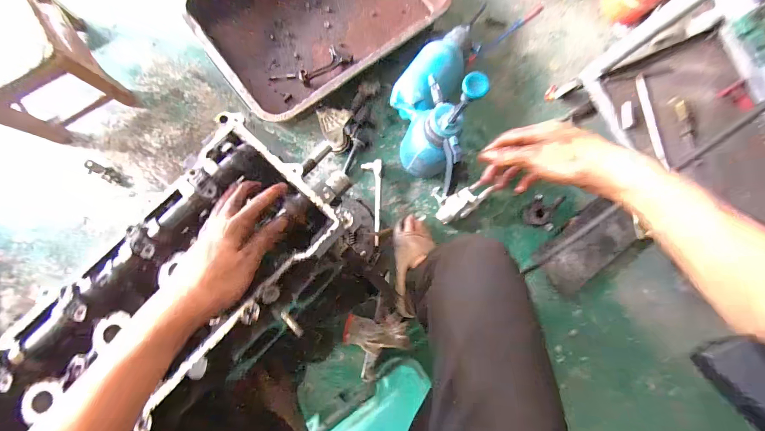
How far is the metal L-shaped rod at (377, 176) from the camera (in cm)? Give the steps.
Edges: (375, 159), (375, 246)
Actual size ≈ 23.9 cm
Size in the image = 246 − 159 = 87 px
Focal length ≈ 330 px
Depth = focal length × actual size ÷ size in the image = 330 × 23.9 ÷ 87 = 90.7 cm
